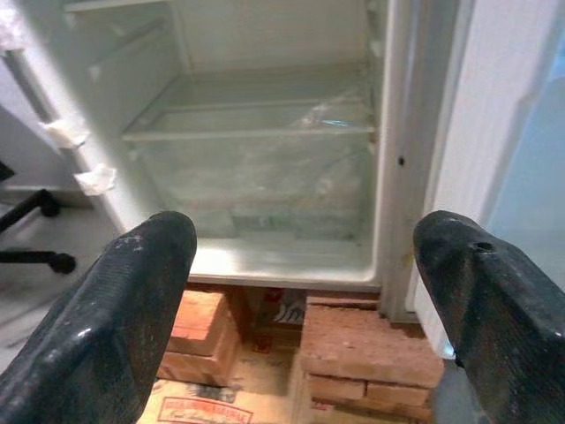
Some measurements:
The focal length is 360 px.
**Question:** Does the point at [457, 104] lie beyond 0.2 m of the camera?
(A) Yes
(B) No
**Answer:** A

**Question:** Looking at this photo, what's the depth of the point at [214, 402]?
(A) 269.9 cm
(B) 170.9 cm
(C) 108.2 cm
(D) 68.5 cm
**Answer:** D

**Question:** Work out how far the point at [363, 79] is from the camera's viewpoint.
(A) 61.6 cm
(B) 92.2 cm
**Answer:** A

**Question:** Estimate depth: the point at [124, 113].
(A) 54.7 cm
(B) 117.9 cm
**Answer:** A

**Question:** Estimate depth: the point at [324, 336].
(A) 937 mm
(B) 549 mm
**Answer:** B

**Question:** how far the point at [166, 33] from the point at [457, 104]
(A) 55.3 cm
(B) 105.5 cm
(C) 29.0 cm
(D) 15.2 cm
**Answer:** A

